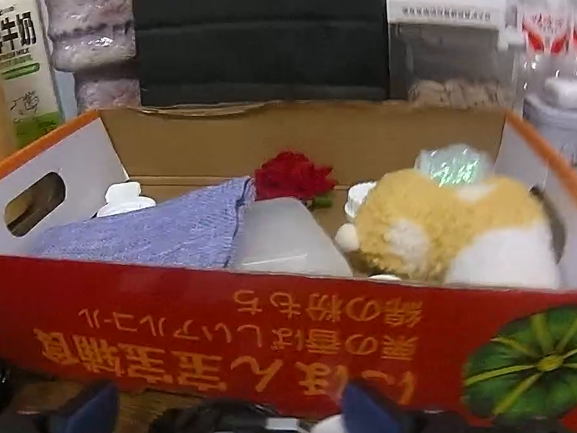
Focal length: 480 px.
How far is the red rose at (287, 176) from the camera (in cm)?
33.2
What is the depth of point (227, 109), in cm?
34.8
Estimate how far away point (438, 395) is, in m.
0.155
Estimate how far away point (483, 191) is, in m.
0.213
